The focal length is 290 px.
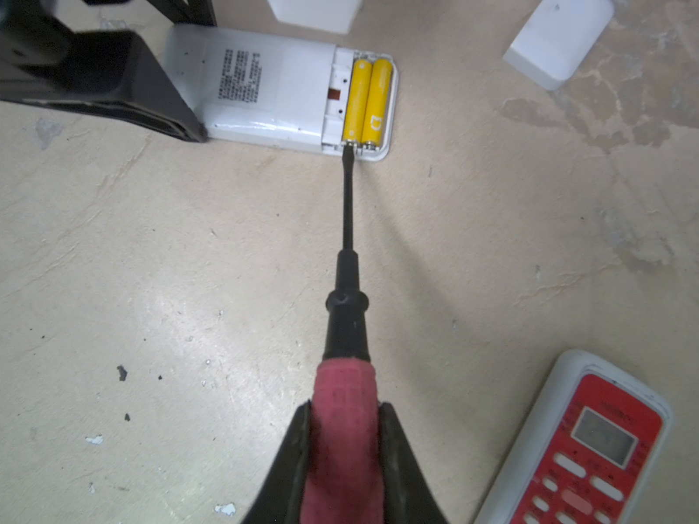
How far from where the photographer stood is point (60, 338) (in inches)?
6.39

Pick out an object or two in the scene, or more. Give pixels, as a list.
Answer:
- screwdriver (347, 326)

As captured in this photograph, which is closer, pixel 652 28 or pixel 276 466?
pixel 276 466

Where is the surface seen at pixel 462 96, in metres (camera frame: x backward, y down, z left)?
(-0.170, -0.089, -0.065)

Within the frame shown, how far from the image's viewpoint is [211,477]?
15.8 cm

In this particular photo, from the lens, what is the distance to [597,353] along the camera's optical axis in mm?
163

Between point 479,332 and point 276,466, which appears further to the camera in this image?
point 479,332

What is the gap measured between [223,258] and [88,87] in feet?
0.293

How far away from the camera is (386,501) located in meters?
0.065

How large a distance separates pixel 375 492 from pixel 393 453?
0.012m

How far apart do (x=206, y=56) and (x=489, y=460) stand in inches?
9.90

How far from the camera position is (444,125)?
0.554ft

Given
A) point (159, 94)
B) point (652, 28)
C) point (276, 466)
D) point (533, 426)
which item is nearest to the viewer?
point (276, 466)

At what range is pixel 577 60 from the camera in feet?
0.529

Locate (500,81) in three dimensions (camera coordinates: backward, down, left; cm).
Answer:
(-17.0, -9.7, -8.6)

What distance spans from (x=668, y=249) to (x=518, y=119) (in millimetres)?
104

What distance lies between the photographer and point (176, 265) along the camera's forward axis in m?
0.164

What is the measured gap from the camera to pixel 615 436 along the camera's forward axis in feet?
0.476
